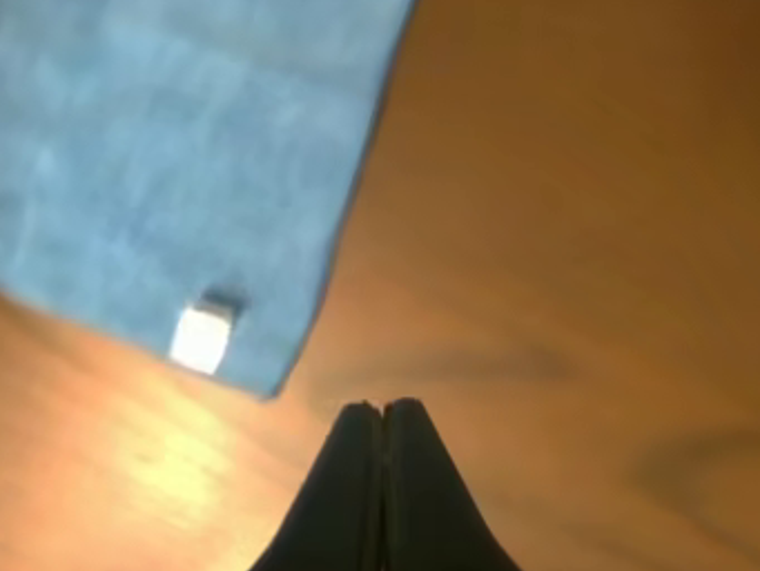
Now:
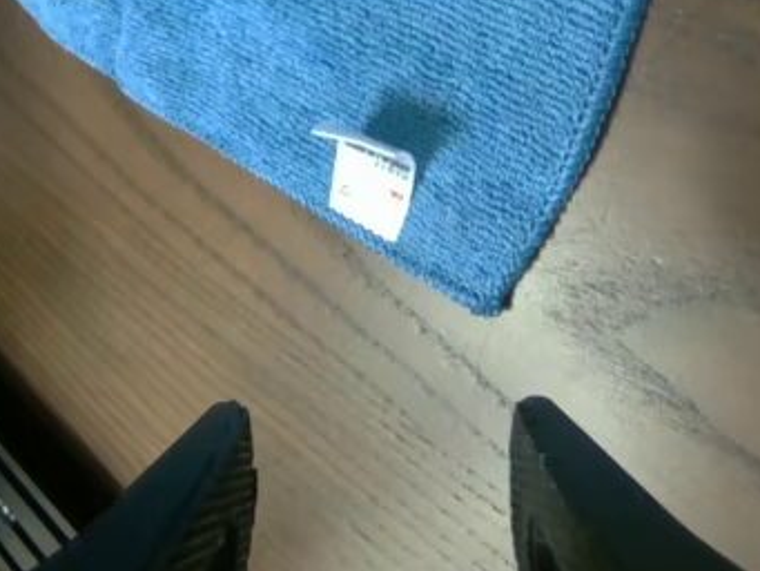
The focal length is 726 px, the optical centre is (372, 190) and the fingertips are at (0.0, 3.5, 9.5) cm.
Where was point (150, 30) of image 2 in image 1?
[42, 258]
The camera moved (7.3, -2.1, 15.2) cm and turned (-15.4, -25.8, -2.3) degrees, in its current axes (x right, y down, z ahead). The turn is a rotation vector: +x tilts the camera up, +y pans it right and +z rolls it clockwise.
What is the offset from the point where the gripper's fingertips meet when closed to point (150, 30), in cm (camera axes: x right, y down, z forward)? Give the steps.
Match in image 1: (42, 258)
Lens distortion: small
Without the rotation = (42, 258) rotated by (15.4, 25.8, 2.3) degrees = (391, 55)
Shift in x = 391 - 150 = 241 px
Pixels from centre = 391 - 372 = 19 px
Depth = (focal length * move right - pixels from centre * move ahead) / shift = (726 * 7.3 - 19 * 15.2) / 241 = (5299.8 - 288.8) / 241 = 5011 / 241 = 20.8 cm
Right of the camera = (x - centre x) * depth / focal length = (150 - 372) * 20.8 / 726 = -6.4 cm
Down from the camera = (y - centre y) * depth / focal length = (30 - 190) * 20.8 / 726 = -4.6 cm
Offset = (right, down, depth) - fingertips = (-6.4, -4.6, 20.8) - (0.0, 3.5, 9.5) = (-6.4, -8.1, 11.3) cm
Between the fingers? no
